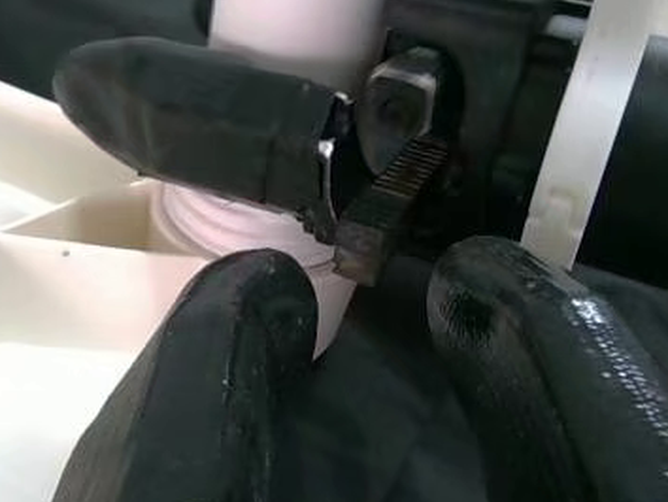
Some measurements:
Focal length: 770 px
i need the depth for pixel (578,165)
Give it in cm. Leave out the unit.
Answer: 11.1
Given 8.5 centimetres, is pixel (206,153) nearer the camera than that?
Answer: no
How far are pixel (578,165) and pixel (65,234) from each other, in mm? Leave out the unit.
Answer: 111
